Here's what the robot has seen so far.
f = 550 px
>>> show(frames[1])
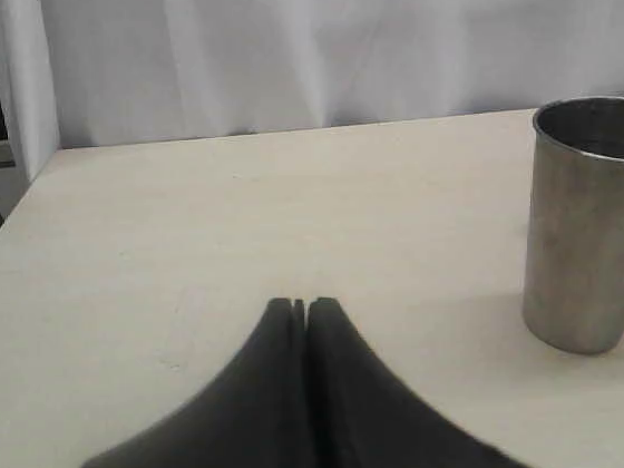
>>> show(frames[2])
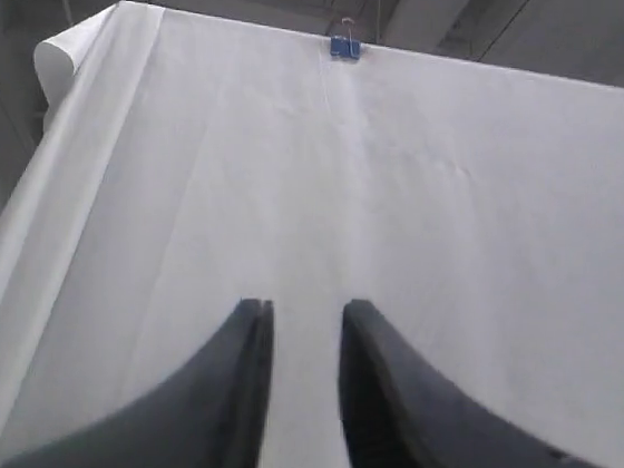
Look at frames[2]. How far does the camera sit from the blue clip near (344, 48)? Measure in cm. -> 66
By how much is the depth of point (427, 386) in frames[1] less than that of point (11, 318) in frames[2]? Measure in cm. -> 9
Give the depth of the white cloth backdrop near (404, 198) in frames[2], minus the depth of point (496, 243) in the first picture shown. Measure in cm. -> 13
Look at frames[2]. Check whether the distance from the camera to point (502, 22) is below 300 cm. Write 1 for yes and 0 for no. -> 1
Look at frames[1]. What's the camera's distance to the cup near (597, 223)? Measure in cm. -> 30
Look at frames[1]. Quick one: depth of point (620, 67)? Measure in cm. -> 69
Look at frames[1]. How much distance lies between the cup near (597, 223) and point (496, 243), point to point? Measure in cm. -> 16
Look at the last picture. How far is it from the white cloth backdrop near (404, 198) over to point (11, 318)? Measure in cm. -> 38
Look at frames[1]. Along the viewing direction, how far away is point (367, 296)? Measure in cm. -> 42
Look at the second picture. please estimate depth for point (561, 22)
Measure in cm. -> 202
